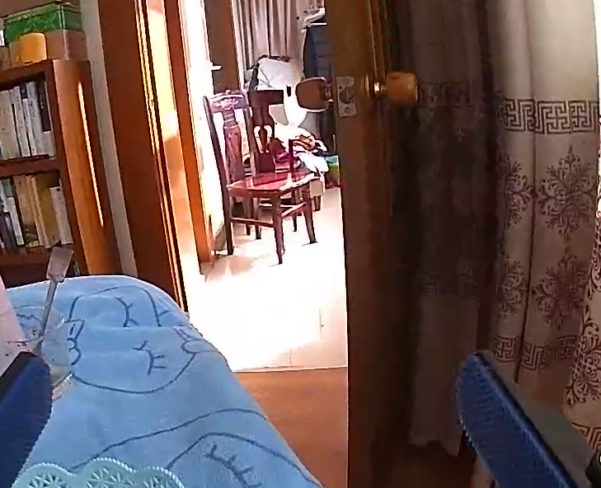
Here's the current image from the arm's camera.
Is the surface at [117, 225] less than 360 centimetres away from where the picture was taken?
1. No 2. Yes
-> 2. Yes
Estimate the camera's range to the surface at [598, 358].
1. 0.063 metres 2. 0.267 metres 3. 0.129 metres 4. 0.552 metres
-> 4. 0.552 metres
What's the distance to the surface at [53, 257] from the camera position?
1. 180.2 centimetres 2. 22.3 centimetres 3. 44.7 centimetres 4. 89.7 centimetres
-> 3. 44.7 centimetres
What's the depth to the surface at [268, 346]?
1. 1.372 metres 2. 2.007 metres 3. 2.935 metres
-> 2. 2.007 metres
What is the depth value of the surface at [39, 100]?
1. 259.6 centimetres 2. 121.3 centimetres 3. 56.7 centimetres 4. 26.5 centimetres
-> 2. 121.3 centimetres
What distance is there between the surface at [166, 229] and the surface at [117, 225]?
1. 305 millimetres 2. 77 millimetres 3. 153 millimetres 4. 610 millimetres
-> 3. 153 millimetres
